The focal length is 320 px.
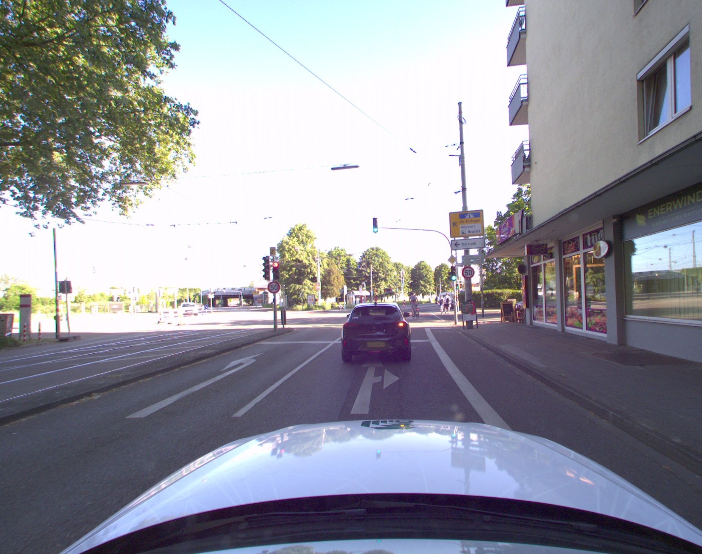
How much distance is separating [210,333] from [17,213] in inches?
617

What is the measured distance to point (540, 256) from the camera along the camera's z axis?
1225 cm

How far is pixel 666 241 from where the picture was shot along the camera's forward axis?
21.4ft

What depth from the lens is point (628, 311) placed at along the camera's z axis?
23.5ft

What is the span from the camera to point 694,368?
470 centimetres

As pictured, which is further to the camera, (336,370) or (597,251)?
(597,251)

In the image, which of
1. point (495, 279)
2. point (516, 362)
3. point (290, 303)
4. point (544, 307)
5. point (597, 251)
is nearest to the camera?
point (516, 362)

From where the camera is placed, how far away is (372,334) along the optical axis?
7273 millimetres

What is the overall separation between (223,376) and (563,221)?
885 centimetres

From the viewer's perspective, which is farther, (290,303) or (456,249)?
(290,303)

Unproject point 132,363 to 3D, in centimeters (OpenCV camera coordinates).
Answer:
(-549, 221, 867)

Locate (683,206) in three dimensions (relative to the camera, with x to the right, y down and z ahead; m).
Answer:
(6.16, -1.31, 5.43)

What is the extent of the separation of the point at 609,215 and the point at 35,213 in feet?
85.6

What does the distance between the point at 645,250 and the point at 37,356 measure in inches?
694

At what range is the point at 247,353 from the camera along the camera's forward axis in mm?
9742

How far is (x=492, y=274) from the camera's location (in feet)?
122

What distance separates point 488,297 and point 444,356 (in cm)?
2742

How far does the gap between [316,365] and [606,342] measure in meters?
7.25

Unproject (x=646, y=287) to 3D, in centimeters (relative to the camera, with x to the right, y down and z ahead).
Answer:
(721, 23, 711)

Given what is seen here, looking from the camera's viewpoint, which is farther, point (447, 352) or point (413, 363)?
point (447, 352)

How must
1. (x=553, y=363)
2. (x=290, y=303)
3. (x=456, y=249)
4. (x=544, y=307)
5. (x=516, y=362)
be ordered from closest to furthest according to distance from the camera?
(x=553, y=363) → (x=516, y=362) → (x=544, y=307) → (x=456, y=249) → (x=290, y=303)

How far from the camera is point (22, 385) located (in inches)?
263

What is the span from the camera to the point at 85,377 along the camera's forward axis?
721cm
